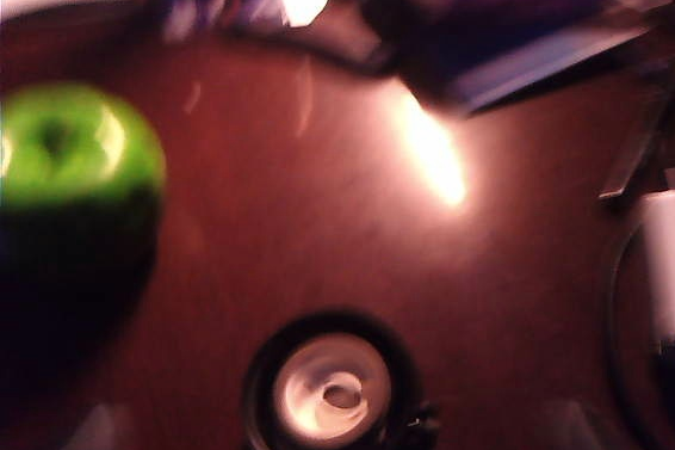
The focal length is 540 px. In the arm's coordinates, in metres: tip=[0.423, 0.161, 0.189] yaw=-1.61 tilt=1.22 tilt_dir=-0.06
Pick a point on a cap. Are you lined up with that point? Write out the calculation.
Cap: at (334, 394)
Spot straight below the gripper: below the picture
Offset right in the picture: about -0.006 m
Offset up in the picture: about 0.034 m
Picture right, in the arm's axes = (cos(yaw), sin(yaw)) = (cos(-1.61), sin(-1.61)) = (-0.039, -0.999)
Picture up, in the arm's axes = (-sin(yaw), cos(yaw)) = (0.999, -0.039)
Move = offset right * picture right + offset up * picture up = -0.006 * (-0.039, -0.999) + 0.034 * (0.999, -0.039) = (0.034, 0.005) m
Goal = tip + move = (0.423, 0.161) + (0.034, 0.005) = (0.457, 0.166) m
Distance to move = sqrt(0.034^2 + 0.005^2) = 0.034 m
Lined up (within 0.02 m)? 0.034 >= 0.02, so no
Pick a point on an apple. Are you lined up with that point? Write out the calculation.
Apple: at (73, 167)
Spot straight below the gripper: below the picture
Offset right in the picture: about -0.111 m
Offset up in the picture: about 0.106 m
Picture right, in the arm's axes = (cos(yaw), sin(yaw)) = (cos(-1.61), sin(-1.61)) = (-0.039, -0.999)
Picture up, in the arm's axes = (-sin(yaw), cos(yaw)) = (0.999, -0.039)
Move = offset right * picture right + offset up * picture up = -0.111 * (-0.039, -0.999) + 0.106 * (0.999, -0.039) = (0.110, 0.107) m
Goal = tip + move = (0.423, 0.161) + (0.110, 0.107) = (0.533, 0.268) m
Distance to move = sqrt(0.110^2 + 0.107^2) = 0.153 m
Lined up (within 0.02 m)? 0.153 >= 0.02, so no
